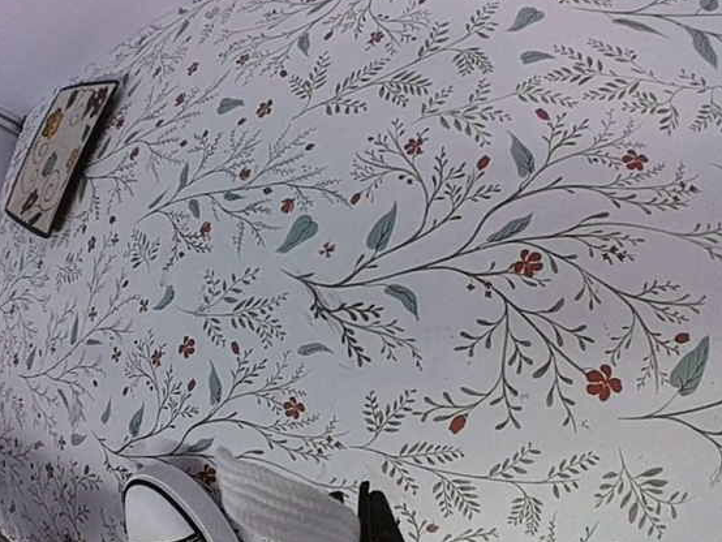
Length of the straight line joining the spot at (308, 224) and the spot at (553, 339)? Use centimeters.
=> 17.1 centimeters
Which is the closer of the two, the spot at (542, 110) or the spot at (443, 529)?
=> the spot at (443, 529)
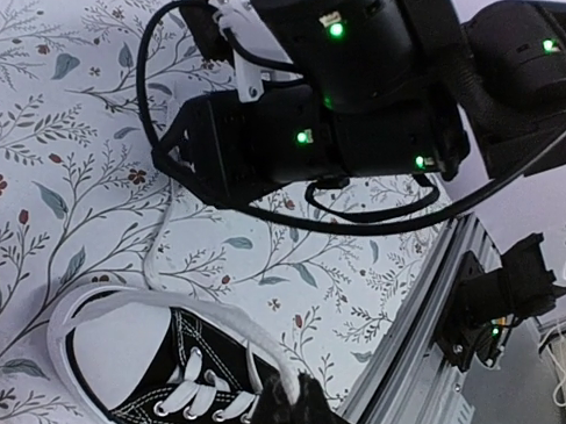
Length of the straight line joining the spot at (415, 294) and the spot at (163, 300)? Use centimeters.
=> 30.4 centimeters
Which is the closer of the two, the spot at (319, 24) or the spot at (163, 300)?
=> the spot at (319, 24)
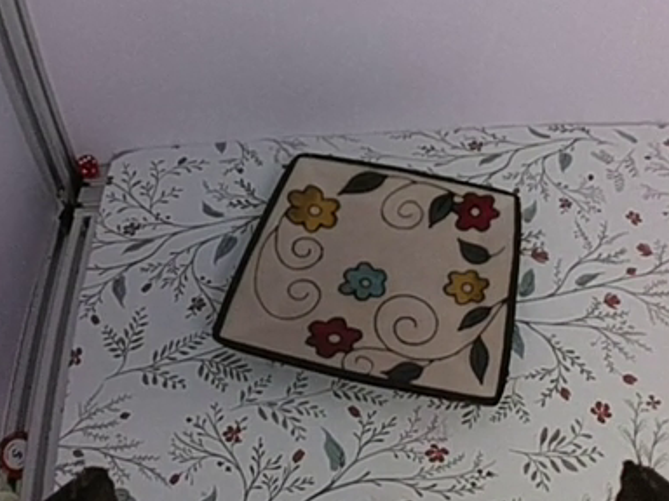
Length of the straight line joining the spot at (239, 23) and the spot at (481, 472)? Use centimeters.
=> 40.7 centimeters
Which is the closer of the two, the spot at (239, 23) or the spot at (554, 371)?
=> the spot at (554, 371)
